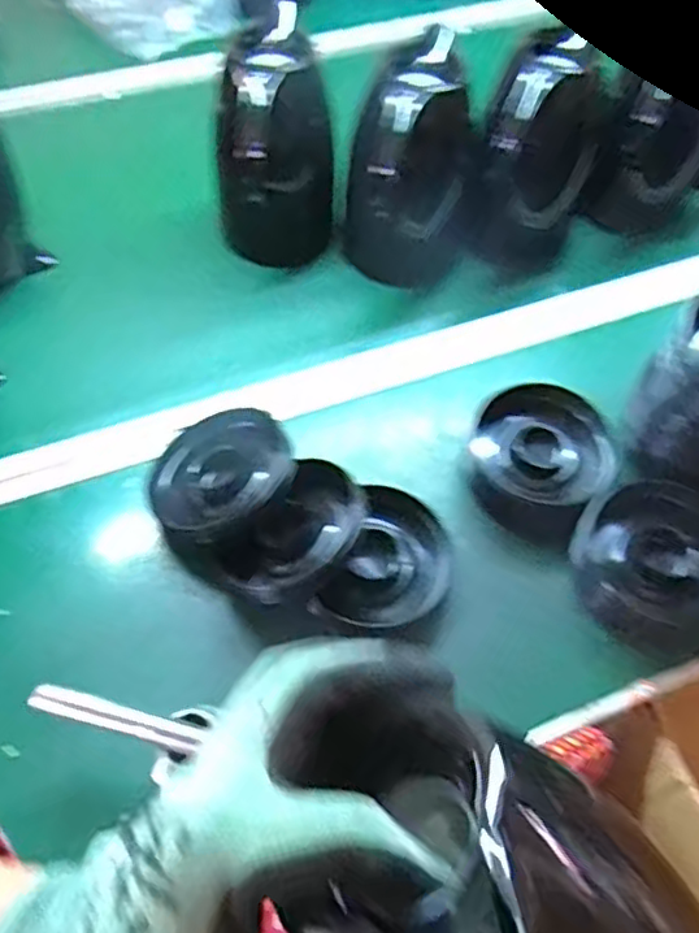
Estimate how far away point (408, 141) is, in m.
0.657
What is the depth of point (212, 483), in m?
0.594
